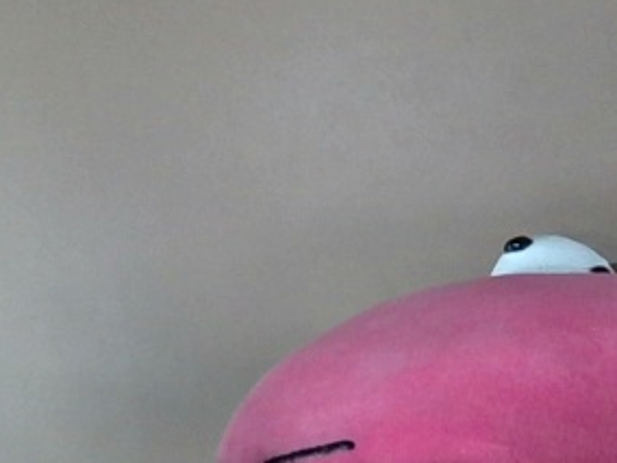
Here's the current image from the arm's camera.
Which one is more in the foreground, the toy at (613,433) or the point at (7,201)? It may not be in the frame, in which case answer "unknown". Answer: the toy at (613,433)
How far is the point at (329,307) to the point at (231,342)? Answer: 12.2 centimetres
What is the distance between the point at (535,120) and the point at (29,48), measured point to point? Answer: 55.0 centimetres
